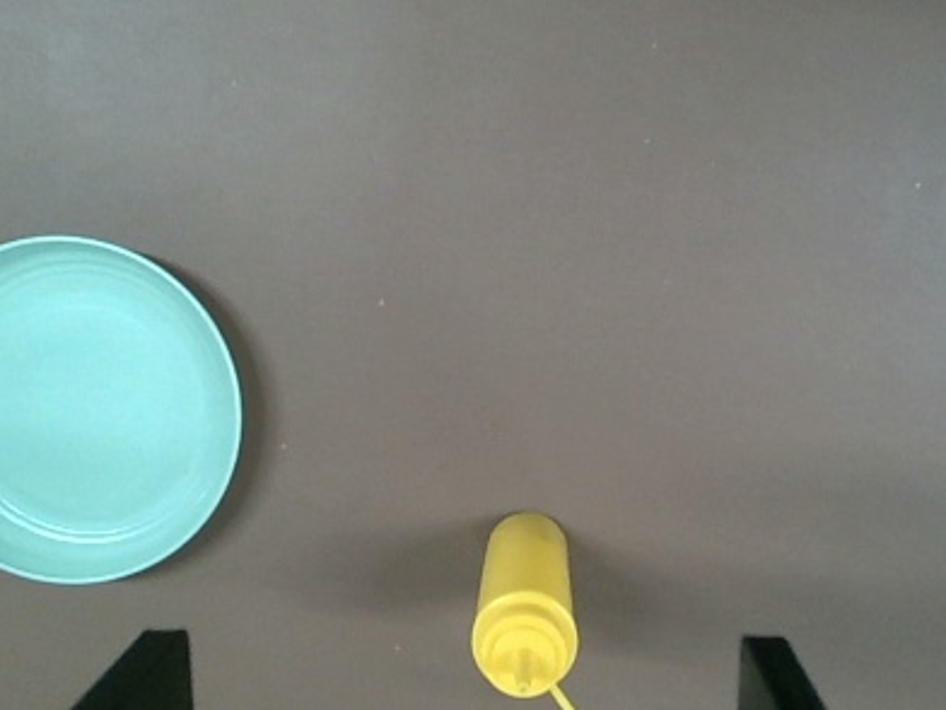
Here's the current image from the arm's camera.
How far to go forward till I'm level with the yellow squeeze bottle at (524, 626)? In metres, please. That'd be 0.237m.
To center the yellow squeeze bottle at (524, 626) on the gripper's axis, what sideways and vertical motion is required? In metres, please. Move 0.009m right and 0.106m down.
